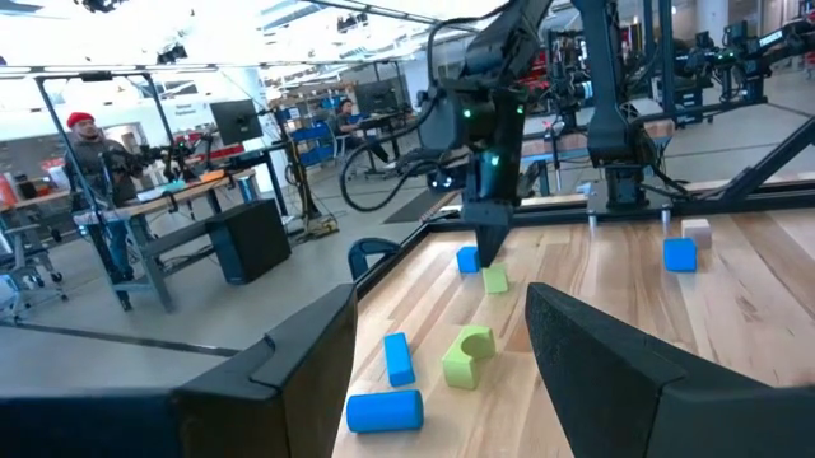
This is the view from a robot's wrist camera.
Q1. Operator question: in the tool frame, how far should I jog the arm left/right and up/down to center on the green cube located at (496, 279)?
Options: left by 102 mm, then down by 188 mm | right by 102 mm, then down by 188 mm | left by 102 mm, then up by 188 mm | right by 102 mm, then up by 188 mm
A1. right by 102 mm, then down by 188 mm

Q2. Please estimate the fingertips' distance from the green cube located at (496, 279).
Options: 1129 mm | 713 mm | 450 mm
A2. 450 mm

